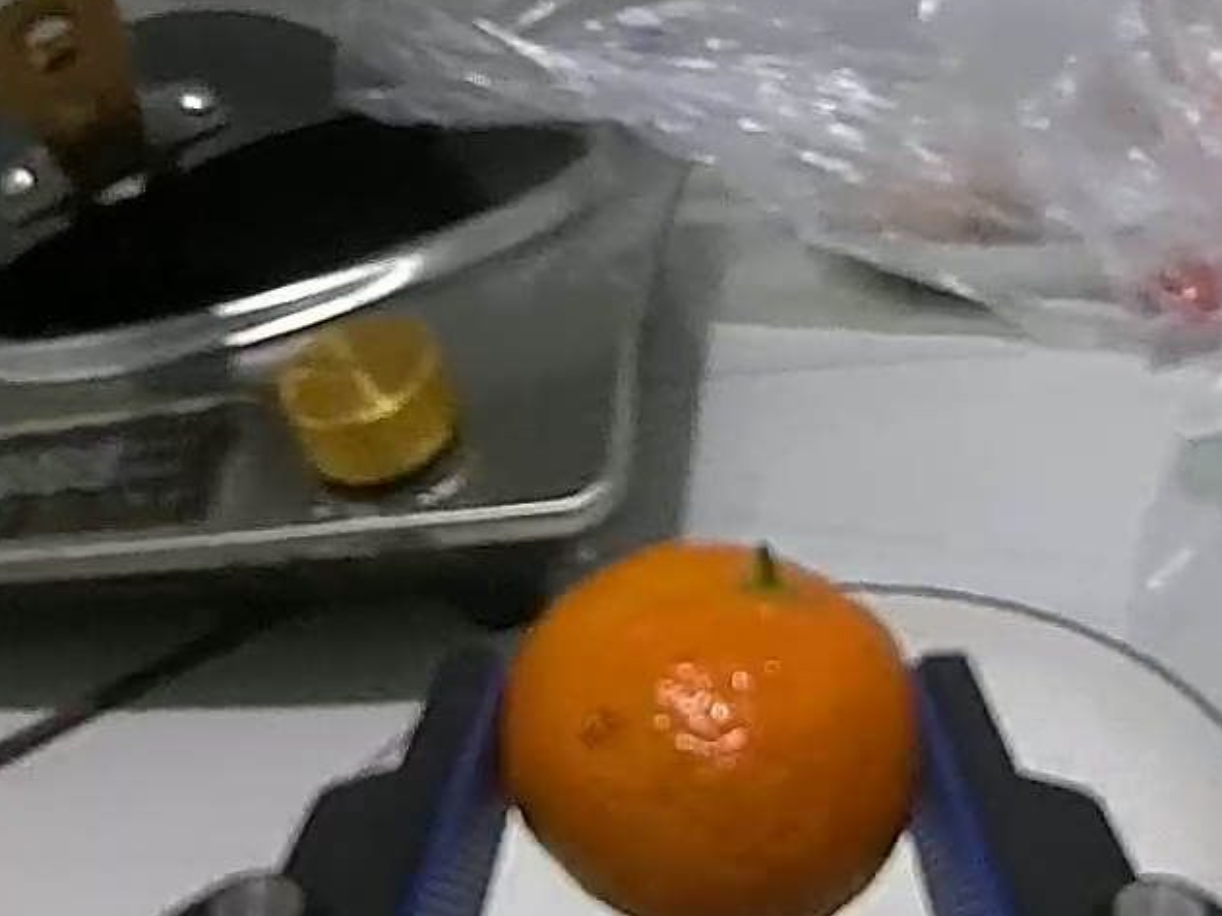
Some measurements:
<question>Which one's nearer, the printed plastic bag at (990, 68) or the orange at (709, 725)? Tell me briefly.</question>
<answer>The orange.</answer>
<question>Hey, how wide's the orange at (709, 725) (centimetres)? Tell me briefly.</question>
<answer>Maybe 3.9 cm.</answer>
